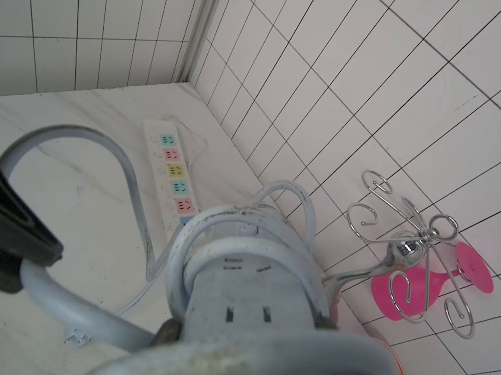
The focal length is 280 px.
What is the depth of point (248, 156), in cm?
79.1
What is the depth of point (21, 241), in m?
0.100
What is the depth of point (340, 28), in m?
0.539
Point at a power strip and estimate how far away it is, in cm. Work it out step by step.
Location: (169, 165)
Endpoints: (154, 180), (188, 172)
Span in the image = √((188 − 154)² + (180 − 172)²) = 35 px
Real span ≈ 7.5 cm
Distance = focal length × real span ÷ span in the image = 280 × 7.5 ÷ 35 = 60.0 cm
